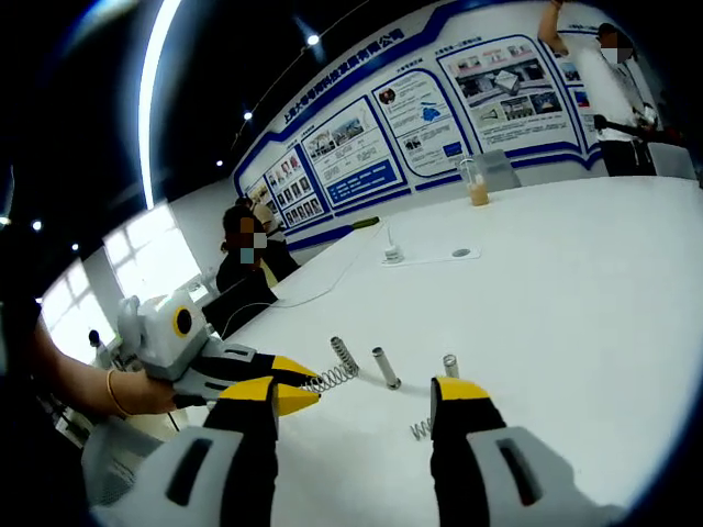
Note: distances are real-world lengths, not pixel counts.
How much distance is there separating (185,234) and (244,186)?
1.58m

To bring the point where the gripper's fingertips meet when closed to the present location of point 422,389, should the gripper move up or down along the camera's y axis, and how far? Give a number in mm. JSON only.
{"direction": "down", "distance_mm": 65}

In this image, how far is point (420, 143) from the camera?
191.4cm

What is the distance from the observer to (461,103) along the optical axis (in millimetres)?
1449

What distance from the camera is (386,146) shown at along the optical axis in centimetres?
214.3

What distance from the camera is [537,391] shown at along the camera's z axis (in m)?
0.14

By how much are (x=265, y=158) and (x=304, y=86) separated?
1514 millimetres

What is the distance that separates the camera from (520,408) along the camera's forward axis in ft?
0.46

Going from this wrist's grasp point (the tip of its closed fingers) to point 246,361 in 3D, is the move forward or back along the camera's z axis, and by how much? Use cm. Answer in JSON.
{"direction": "forward", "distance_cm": 6.6}

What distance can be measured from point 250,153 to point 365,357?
4318mm

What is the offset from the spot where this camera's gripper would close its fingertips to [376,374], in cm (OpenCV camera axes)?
(2.2, 6.8, 14.4)

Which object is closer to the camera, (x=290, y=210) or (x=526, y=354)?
(x=526, y=354)

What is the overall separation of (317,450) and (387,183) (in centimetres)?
252.7

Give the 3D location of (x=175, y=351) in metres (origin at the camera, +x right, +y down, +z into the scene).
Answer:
(-0.151, 0.067, 0.141)

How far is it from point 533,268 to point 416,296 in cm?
21.5

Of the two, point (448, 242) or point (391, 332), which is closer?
point (391, 332)

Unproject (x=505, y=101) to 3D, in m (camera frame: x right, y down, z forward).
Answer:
(1.240, -1.404, 1.201)

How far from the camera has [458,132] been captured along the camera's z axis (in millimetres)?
1635

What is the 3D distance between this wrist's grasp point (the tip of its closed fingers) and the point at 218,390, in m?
0.13

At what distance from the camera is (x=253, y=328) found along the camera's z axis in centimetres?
57.7

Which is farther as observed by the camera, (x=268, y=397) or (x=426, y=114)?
(x=426, y=114)

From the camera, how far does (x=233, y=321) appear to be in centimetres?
61.8

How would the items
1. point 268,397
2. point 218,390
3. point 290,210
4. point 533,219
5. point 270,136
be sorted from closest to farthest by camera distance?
point 268,397
point 218,390
point 533,219
point 270,136
point 290,210

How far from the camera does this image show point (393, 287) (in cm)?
46.4

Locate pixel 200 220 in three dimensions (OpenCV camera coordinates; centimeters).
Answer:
(-320.5, -106.4, 391.5)

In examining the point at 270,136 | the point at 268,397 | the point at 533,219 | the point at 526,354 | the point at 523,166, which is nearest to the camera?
the point at 268,397

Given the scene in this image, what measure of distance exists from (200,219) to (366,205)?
3.55 metres
